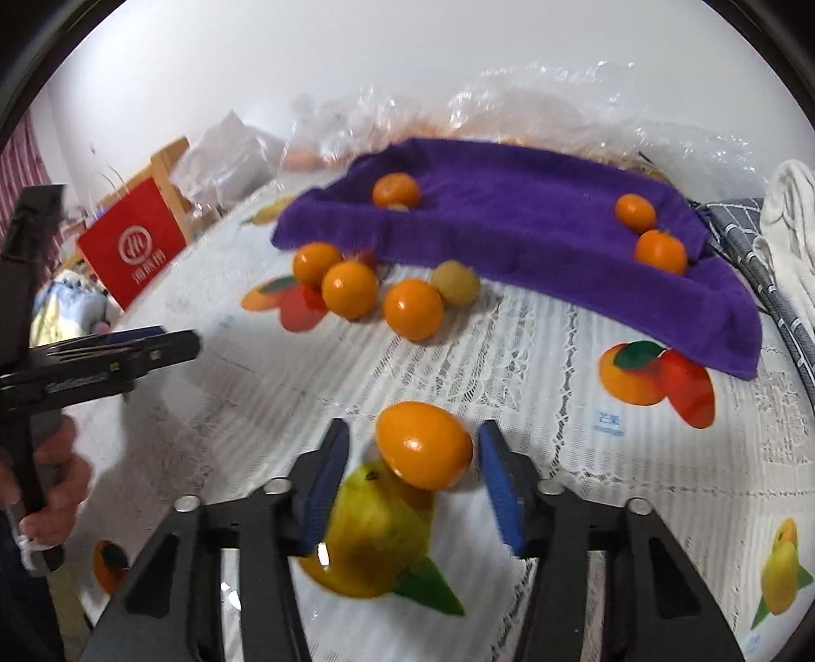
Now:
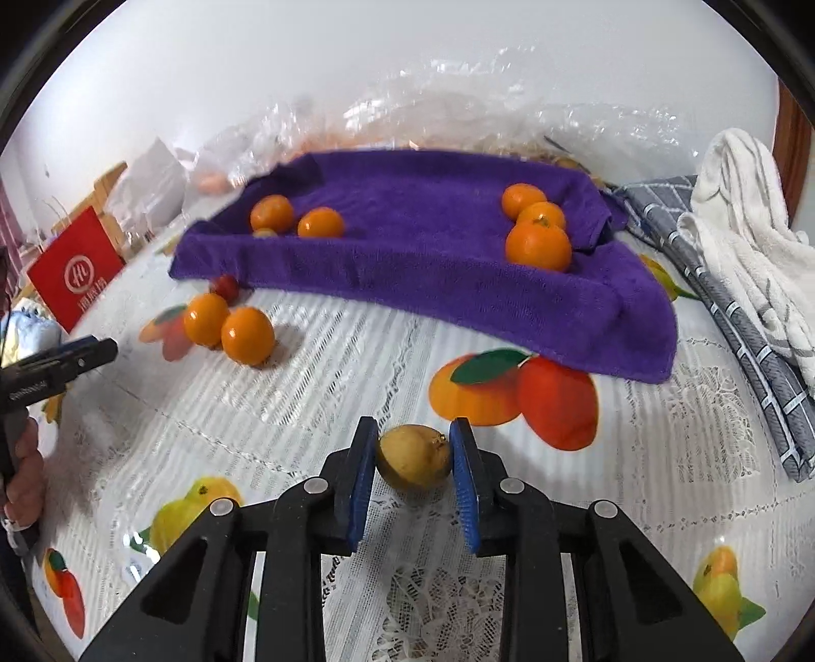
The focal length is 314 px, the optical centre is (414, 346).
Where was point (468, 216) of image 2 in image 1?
[588, 218]
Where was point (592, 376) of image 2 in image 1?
[707, 369]
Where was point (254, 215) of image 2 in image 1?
[378, 189]
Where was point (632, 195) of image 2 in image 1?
[714, 213]
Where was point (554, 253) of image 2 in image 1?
[678, 261]
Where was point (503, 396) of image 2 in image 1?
[652, 381]
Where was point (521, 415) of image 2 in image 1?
[666, 398]
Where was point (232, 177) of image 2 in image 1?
[324, 154]
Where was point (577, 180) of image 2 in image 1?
[670, 194]
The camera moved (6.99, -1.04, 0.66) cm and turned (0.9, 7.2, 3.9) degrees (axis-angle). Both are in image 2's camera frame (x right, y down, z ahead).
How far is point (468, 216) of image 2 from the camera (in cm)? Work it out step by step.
Match in image 1: (588, 218)
Lens distortion: too large to triangulate
Depth ~ 23.9 cm
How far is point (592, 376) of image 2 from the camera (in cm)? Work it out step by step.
Match in image 1: (707, 369)
Lens distortion: too large to triangulate
Depth ~ 14.2 cm
